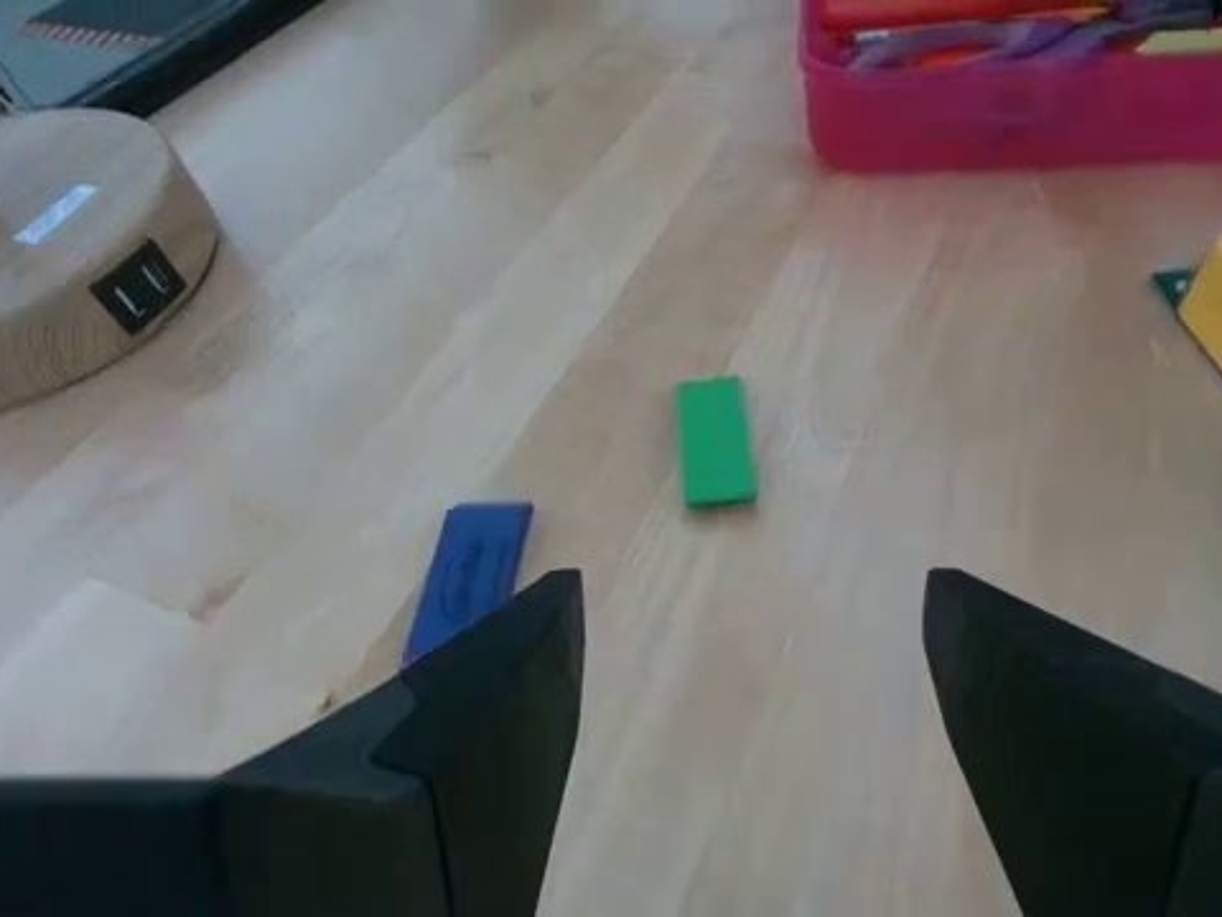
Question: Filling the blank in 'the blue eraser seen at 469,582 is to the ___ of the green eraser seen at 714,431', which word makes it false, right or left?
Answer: right

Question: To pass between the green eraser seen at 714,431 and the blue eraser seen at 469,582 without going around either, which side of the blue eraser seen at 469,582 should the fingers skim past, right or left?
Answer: right

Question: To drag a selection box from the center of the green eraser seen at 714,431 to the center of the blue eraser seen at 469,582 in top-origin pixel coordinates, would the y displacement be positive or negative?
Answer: positive

